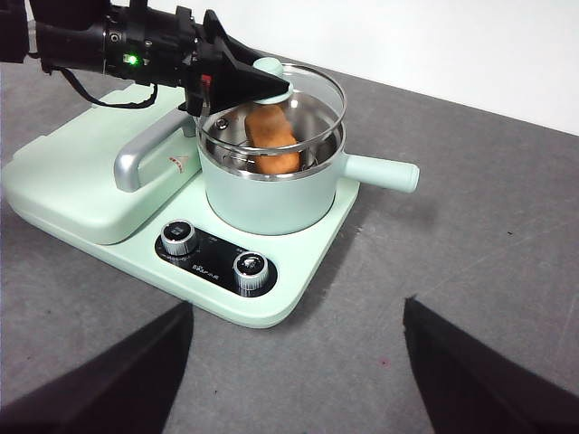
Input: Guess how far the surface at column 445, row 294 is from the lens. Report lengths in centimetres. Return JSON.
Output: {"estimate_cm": 46.2}
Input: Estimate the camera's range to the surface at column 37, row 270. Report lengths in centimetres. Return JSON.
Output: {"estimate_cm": 45.6}
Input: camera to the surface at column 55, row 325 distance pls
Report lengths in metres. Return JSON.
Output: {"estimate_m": 0.414}
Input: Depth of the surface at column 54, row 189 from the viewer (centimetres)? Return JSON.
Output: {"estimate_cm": 42.2}
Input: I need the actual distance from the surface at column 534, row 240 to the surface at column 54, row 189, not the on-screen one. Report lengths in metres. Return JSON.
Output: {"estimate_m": 0.564}
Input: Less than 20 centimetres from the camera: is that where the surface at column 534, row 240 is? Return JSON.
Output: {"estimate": false}
